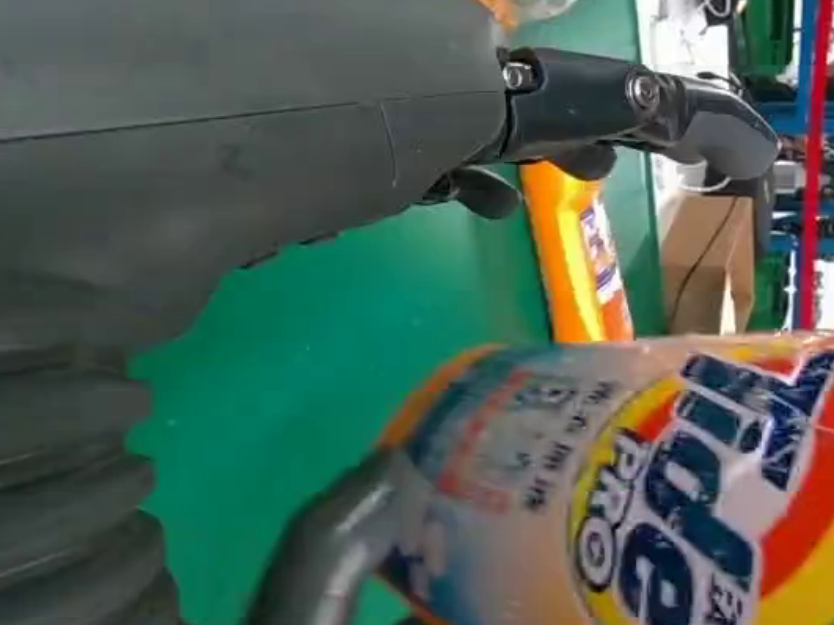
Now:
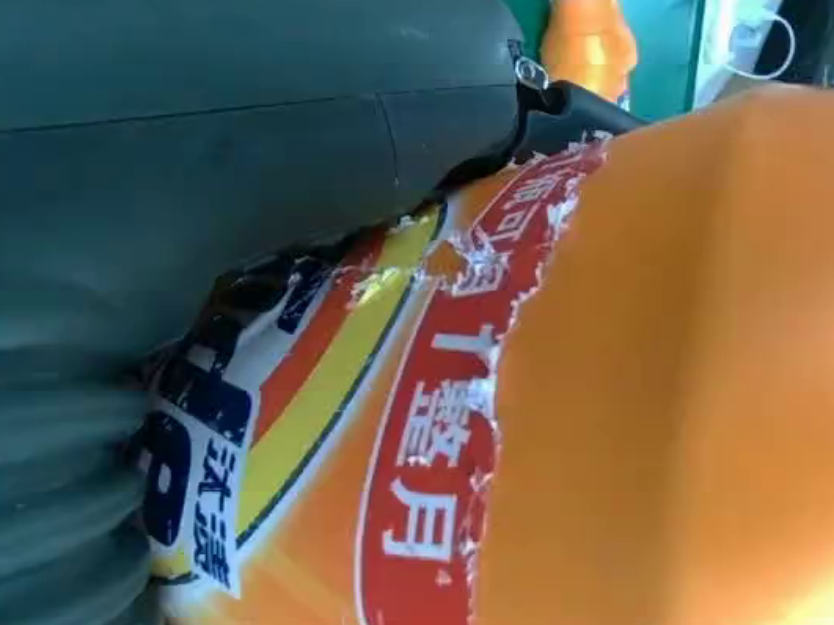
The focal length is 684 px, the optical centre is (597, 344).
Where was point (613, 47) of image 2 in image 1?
[575, 195]
